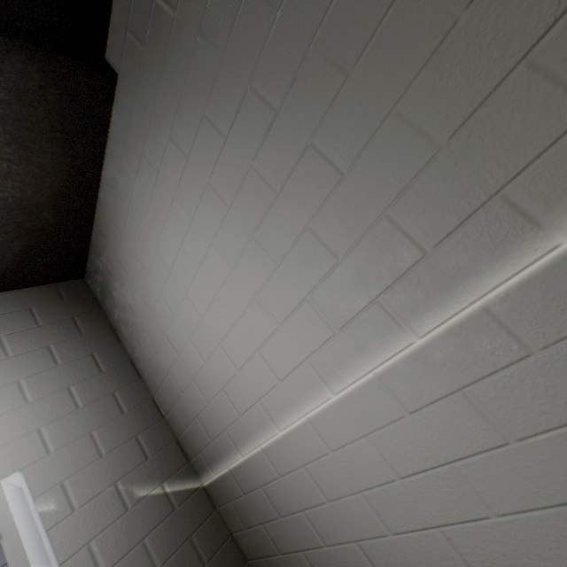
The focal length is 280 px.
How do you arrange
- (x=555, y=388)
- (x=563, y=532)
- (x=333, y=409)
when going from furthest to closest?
(x=333, y=409), (x=563, y=532), (x=555, y=388)

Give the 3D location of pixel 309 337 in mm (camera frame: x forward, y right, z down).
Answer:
(1068, 98, 205)

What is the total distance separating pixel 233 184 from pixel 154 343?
1245mm

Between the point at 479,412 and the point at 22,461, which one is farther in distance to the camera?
the point at 22,461

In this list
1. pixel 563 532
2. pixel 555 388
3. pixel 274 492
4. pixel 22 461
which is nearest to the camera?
pixel 555 388

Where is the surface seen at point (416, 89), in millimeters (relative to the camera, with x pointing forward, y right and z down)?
(700, 329, -480)

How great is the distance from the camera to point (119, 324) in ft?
7.04

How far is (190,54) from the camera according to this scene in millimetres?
1127

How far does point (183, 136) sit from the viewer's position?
1.25 metres

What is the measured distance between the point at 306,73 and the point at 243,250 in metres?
0.64

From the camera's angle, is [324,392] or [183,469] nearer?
[324,392]

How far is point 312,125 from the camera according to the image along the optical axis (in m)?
0.88

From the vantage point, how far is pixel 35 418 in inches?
64.9

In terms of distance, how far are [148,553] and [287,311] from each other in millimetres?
1598

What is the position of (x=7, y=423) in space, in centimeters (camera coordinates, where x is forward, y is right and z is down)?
(157, -153, 78)

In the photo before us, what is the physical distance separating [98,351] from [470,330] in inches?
90.0

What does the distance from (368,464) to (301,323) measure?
1.84 ft

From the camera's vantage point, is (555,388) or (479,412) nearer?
(555,388)

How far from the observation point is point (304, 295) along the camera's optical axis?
104 centimetres

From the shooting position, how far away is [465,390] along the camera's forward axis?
30.7 inches

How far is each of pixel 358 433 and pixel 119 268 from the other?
1.79 metres

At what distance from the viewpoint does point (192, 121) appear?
1199 mm

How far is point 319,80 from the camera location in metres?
0.84
